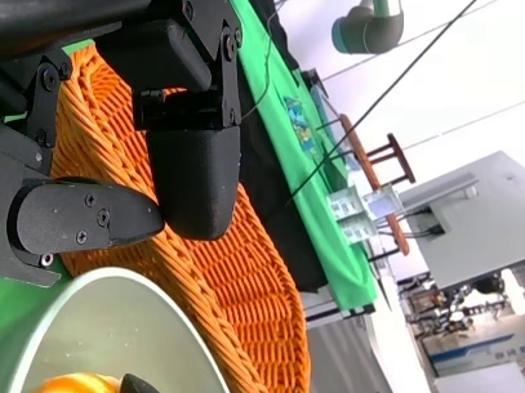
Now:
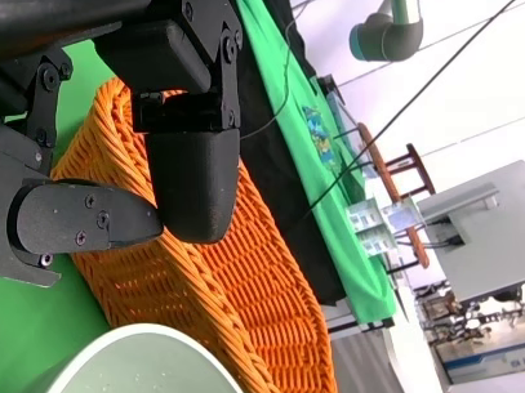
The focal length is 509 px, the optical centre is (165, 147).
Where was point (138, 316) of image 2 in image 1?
hidden
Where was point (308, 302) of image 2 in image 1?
[284, 279]
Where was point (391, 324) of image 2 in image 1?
[372, 310]
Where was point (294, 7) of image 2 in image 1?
[278, 0]
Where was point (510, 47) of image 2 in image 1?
[489, 40]
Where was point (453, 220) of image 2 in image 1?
[434, 210]
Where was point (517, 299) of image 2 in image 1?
[500, 291]
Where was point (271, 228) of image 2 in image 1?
[246, 207]
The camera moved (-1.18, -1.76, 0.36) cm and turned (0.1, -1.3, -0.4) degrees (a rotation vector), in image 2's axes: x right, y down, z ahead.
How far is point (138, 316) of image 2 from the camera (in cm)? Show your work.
In image 1: hidden, so can't triangulate
Depth by eye ≈ 30.5 cm
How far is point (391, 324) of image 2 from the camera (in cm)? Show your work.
In image 1: (372, 310)
Lens distortion: small
With the camera's turn undone = (372, 310) rotated by (-0.1, 1.3, 0.4) degrees = (385, 314)
Shift in y = 314 − 324 = -10 px
Pixels from centre = 314 − 147 = 167 px
Depth = (focal length × move down − pixels from centre × move ahead) ÷ shift = (509 × (-1.76) − 167 × 0.36) ÷ (-10) = (-895.84 − 60.12) ÷ (-10) = -955.96 ÷ (-10) = 95.6 cm
